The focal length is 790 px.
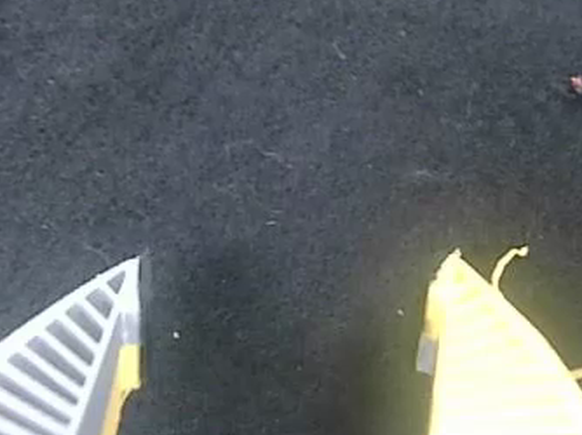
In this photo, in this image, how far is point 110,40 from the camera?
132 mm

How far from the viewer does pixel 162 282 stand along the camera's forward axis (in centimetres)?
13.9

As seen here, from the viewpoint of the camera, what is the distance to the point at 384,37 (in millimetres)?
141

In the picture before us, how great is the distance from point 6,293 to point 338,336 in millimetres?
59

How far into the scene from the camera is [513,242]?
0.493 feet

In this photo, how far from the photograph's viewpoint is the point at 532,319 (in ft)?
0.502

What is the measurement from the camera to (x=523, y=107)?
5.80 inches

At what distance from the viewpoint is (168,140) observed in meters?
0.136

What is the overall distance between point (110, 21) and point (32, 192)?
0.106ft

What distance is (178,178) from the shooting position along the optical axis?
0.137 metres

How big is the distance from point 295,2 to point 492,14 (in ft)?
0.118

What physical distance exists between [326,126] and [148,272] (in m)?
0.040

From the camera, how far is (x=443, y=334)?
0.348 ft

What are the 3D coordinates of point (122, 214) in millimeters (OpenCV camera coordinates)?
(-29, 0, 136)

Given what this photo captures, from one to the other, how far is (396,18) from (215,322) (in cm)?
6.3

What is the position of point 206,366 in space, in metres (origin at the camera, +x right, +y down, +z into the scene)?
(-0.015, 0.027, 0.142)

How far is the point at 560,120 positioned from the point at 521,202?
0.017 metres

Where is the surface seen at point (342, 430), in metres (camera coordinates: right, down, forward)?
(0.009, 0.039, 0.149)
